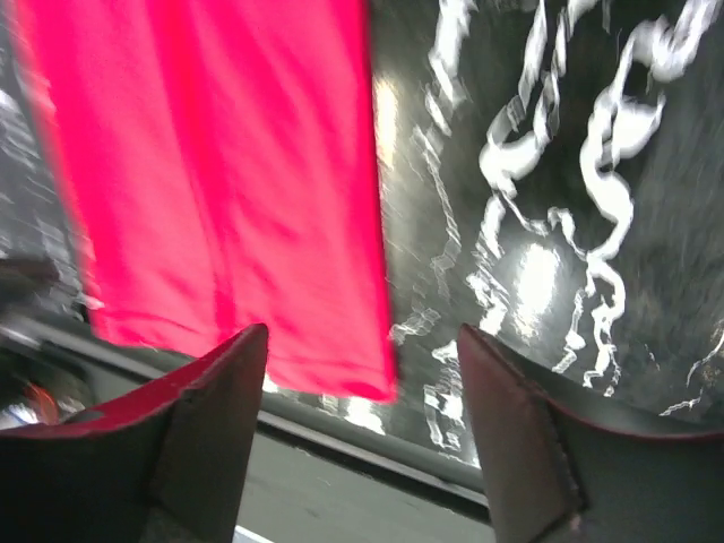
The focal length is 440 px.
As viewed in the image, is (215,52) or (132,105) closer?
(215,52)

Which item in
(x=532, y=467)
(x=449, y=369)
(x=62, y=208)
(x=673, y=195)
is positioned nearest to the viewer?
(x=532, y=467)

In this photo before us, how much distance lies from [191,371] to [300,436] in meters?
0.239

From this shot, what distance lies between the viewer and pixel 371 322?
24.9 centimetres

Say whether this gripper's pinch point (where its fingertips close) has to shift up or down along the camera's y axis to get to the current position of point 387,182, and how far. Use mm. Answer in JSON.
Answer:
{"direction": "up", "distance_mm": 66}

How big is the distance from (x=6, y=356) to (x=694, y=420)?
1.736 feet

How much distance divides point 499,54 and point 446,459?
0.225m

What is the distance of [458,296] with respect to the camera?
0.228 meters

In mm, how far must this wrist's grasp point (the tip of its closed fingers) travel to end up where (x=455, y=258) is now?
89

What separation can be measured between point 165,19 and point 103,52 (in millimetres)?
53

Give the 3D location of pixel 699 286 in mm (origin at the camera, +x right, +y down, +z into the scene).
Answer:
(140, 4, 183)

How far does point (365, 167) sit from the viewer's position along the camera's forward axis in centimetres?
21.9

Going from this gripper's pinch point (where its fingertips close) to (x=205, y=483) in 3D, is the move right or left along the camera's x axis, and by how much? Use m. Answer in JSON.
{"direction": "left", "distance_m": 0.031}

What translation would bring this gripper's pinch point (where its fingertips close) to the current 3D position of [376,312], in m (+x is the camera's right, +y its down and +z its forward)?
(0.007, 0.001, 0.097)

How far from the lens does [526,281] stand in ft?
0.692

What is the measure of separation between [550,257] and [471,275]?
0.125 ft

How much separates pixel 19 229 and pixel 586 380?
421mm

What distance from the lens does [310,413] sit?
305 millimetres

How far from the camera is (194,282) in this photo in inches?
11.56

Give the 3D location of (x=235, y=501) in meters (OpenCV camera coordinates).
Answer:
(-0.033, 0.057, 0.111)

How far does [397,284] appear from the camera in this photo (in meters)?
0.239

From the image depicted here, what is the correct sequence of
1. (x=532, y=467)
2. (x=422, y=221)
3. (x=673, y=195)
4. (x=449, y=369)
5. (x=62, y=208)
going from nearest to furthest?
(x=532, y=467), (x=673, y=195), (x=422, y=221), (x=449, y=369), (x=62, y=208)

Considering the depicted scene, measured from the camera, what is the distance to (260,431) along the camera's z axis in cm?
33.7

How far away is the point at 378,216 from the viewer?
227 millimetres

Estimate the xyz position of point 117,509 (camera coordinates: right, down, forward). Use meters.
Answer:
(-0.035, 0.032, 0.061)

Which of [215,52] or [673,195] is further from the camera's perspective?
[215,52]

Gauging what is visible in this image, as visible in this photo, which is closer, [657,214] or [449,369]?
[657,214]
